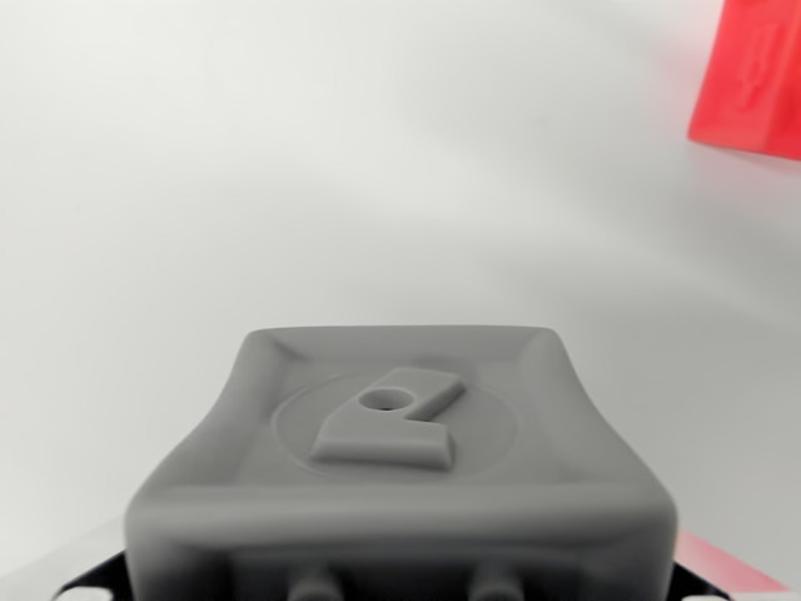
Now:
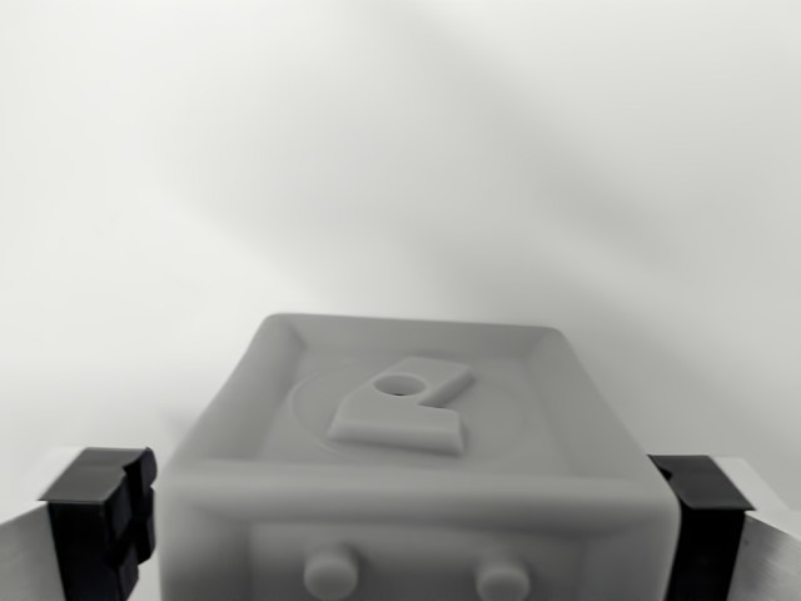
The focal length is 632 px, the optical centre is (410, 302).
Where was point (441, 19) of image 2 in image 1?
[7, 292]
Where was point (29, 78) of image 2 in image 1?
out of view
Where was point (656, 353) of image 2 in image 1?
[148, 406]
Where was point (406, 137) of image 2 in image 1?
[10, 337]
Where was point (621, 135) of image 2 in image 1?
[95, 322]
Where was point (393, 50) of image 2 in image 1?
out of view
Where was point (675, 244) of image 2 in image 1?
[136, 360]
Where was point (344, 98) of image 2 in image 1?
out of view
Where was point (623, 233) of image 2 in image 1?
[113, 359]
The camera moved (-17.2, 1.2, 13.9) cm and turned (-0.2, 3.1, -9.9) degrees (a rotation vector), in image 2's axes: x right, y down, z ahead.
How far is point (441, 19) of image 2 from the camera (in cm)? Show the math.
Same point in image 1: (7, 292)
Lens distortion: small
With the camera's turn undone = (7, 292) rotated by (0.2, -3.1, 9.9) degrees = (-34, 215)
Shift in x = -34 - 441 = -475 px
Pixels from centre = -34 - 410 = -444 px
Depth = (focal length · move right - pixels from centre · move ahead) / shift = (632 · (-17.2) - (-444) · 13.9) / (-475) = (-10870.4 - (-6171.6)) / (-475) = -4698.8 / (-475) = 9.9 cm
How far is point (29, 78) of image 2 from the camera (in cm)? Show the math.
Same point in image 1: out of view, so can't triangulate
Depth by eye ≈ 10.3 cm
